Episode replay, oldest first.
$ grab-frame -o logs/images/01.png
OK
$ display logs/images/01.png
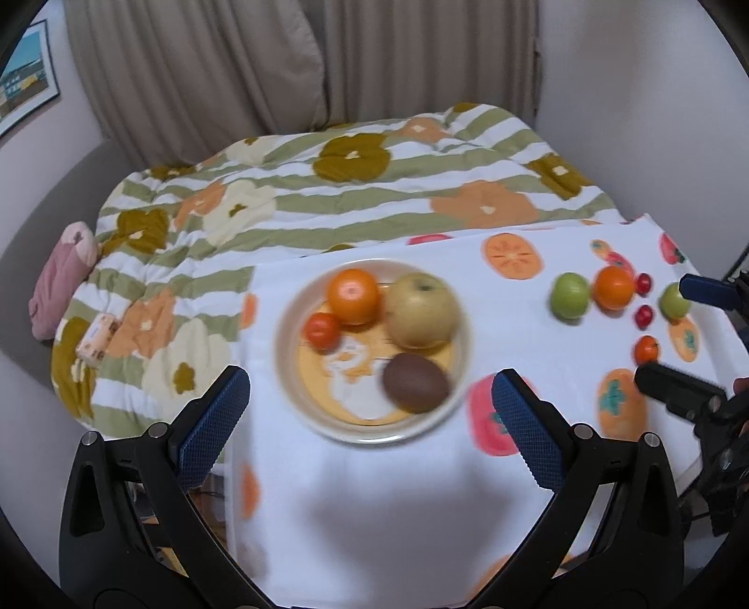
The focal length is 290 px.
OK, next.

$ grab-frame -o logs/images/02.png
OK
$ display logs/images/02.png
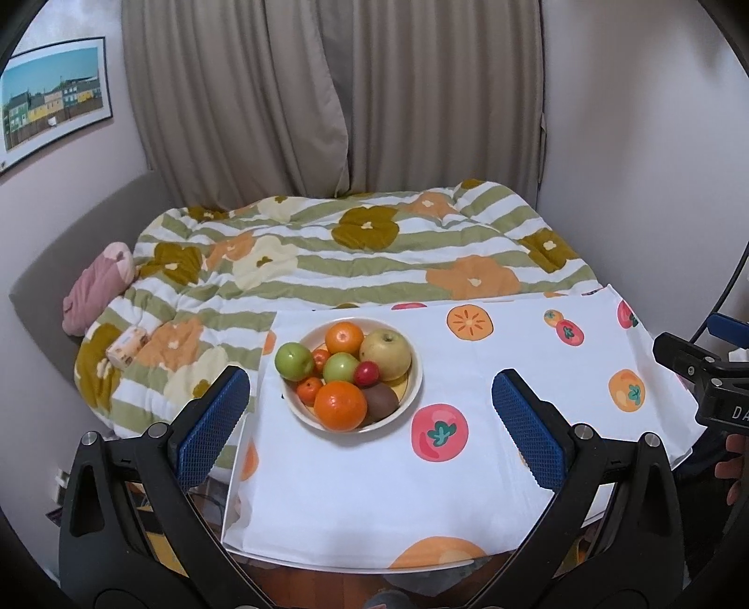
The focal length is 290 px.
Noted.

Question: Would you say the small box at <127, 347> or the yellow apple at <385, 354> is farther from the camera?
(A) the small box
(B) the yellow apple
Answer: A

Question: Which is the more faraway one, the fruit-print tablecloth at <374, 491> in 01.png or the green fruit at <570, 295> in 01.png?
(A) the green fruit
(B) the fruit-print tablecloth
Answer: A

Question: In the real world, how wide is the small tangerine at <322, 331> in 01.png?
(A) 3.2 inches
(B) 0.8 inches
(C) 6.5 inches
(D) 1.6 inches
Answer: D

